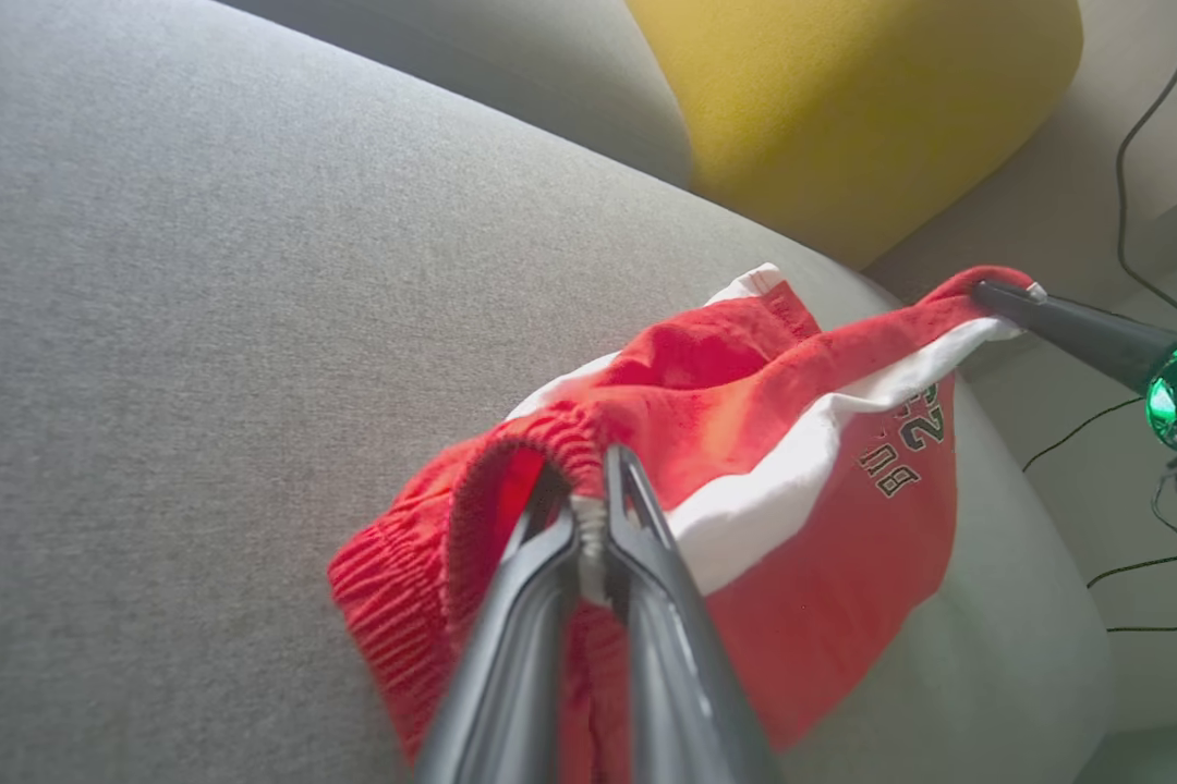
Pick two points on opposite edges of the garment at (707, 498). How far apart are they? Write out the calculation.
Real span ≈ 14.2 cm
Edge pixels: (624, 348), (826, 711)
Apparent span = √((826 − 624)² + (711 − 348)²) = 415 px
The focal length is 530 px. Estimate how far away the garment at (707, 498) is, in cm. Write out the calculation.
Distance from the camera = focal length × real span / apparent span = 530 × 14.2 / 415 = 18.1 cm
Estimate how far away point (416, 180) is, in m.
0.236
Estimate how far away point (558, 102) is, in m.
0.498
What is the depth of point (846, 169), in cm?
57.8
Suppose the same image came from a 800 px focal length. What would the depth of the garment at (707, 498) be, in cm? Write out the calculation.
Distance from the camera = focal length × real span / apparent span = 800 × 14.2 / 415 = 27.4 cm
